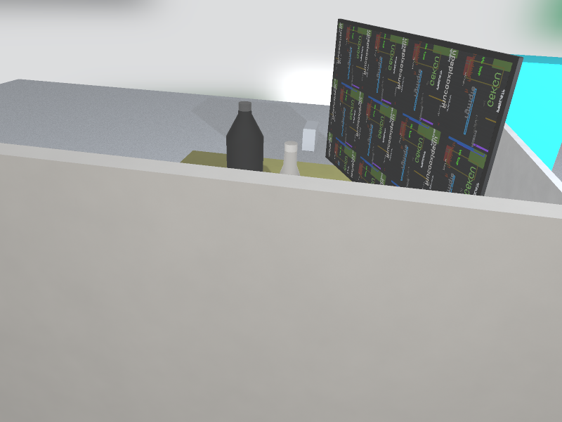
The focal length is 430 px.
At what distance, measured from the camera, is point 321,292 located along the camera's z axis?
11.96 inches

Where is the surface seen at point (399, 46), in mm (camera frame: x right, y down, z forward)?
(237, -329, 869)

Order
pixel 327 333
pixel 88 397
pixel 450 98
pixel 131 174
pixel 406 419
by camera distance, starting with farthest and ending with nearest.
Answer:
pixel 450 98 → pixel 88 397 → pixel 406 419 → pixel 327 333 → pixel 131 174

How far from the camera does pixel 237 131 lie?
0.98 m

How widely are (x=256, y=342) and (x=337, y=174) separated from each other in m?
1.13

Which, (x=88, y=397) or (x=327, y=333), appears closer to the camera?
(x=327, y=333)

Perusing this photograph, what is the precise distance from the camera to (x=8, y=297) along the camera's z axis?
14.50 inches

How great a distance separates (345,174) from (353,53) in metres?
0.30

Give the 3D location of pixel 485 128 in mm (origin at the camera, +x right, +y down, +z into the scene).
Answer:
(318, -129, 676)

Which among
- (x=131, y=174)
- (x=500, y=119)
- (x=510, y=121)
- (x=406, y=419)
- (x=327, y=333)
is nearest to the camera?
(x=131, y=174)

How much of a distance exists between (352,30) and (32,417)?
981 mm

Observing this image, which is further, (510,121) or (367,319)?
(510,121)

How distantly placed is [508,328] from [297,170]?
0.76 metres

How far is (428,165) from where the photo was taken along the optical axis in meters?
0.82

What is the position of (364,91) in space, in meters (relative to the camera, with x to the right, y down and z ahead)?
(0.198, -0.282, 1.021)

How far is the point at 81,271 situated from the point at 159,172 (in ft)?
0.39

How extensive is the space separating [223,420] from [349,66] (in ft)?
2.98

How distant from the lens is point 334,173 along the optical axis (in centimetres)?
143.9

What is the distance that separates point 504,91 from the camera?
632mm

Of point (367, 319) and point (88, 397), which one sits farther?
point (88, 397)

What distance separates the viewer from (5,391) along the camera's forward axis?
43.4 cm

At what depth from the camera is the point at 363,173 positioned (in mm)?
1072

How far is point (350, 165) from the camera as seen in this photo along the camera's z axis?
1138 mm
